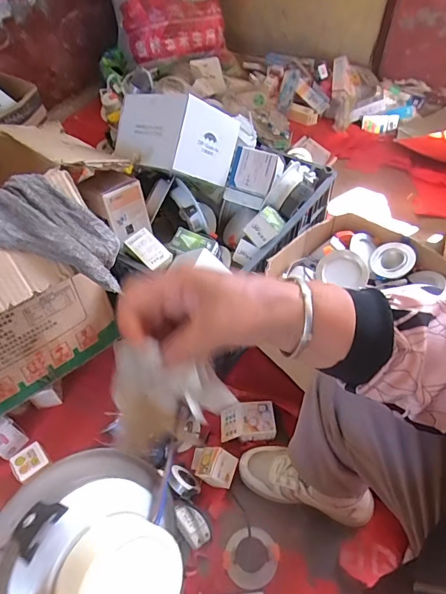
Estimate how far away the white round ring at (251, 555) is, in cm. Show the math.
Edges: (251, 526), (251, 591)
Physical size ~ 11.0 cm
Apparent size = 591 - 526 = 65 px
Focal length ~ 410 px
Distance from the camera = focal length * physical size / apparent size = 410 * 11.0 / 65 = 69.4 cm
